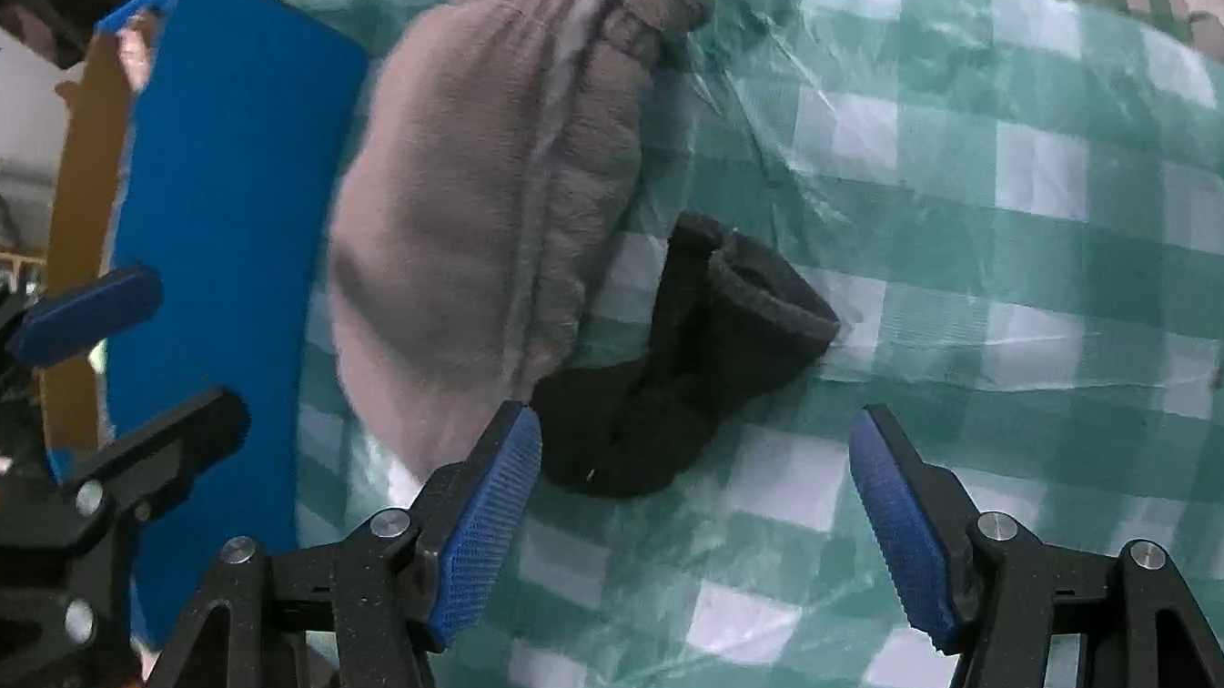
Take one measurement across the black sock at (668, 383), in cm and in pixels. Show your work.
Real size ≈ 9.1 cm
Edges: (577, 493), (778, 253)
Apparent size = √((778 - 577)² + (493 - 253)²) = 313 px
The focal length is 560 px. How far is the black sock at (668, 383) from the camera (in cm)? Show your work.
Depth = focal length · real size / apparent size = 560 · 9.1 / 313 = 16.3 cm
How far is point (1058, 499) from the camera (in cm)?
14.6
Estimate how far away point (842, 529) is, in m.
0.164
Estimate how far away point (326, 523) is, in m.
0.218
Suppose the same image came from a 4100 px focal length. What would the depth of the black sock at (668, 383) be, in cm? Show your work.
Depth = focal length · real size / apparent size = 4100 · 9.1 / 313 = 119.2 cm
